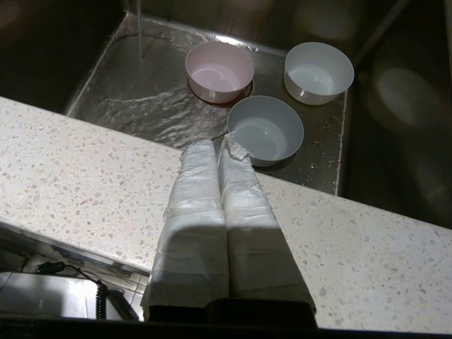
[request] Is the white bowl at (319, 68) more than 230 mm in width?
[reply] No.
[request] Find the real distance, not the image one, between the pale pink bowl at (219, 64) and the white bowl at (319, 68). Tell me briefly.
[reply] Best guess: 183 mm.
